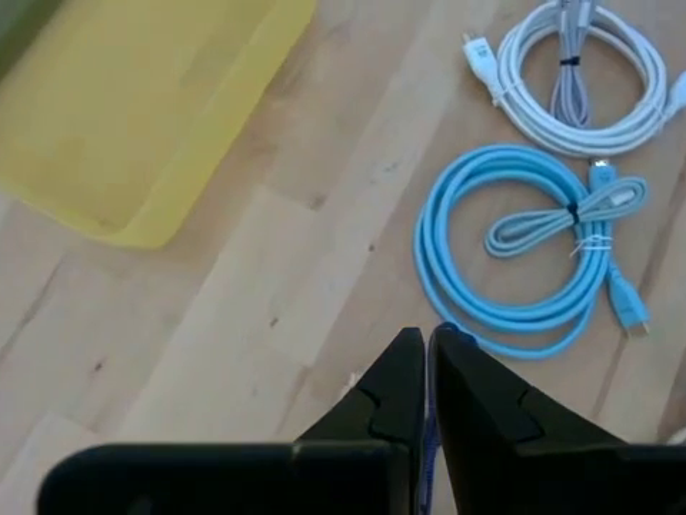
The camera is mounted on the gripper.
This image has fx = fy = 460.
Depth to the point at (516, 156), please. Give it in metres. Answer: Along the camera's viewing axis, the point at (516, 156) is 0.316 m out.
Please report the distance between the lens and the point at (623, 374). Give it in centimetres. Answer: In this image, the depth of the point at (623, 374) is roughly 29.9 cm.
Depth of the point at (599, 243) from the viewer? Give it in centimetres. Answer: The range from the camera to the point at (599, 243) is 30.0 cm.
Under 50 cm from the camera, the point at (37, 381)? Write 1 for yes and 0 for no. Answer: 1
